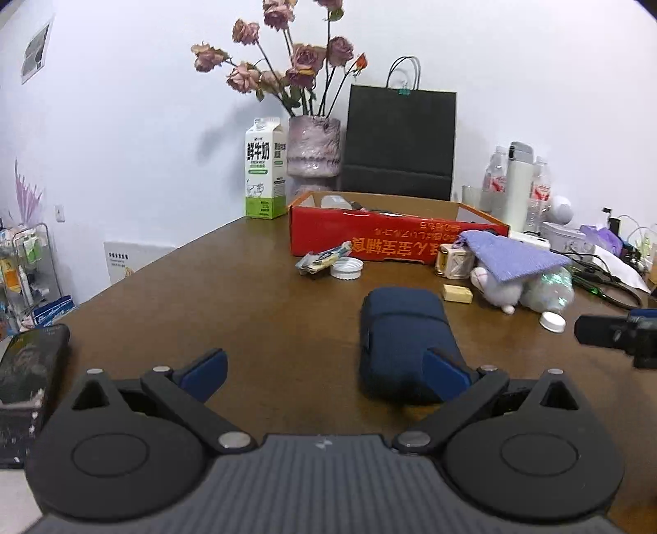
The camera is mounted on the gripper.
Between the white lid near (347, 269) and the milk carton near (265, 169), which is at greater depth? The milk carton.
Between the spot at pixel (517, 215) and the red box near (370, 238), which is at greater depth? The spot at pixel (517, 215).
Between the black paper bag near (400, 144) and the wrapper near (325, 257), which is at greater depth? The black paper bag.
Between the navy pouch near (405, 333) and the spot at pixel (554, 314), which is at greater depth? The spot at pixel (554, 314).
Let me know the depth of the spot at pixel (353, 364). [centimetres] Approx. 22.0 cm.
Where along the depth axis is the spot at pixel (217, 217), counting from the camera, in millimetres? Approx. 901 mm.
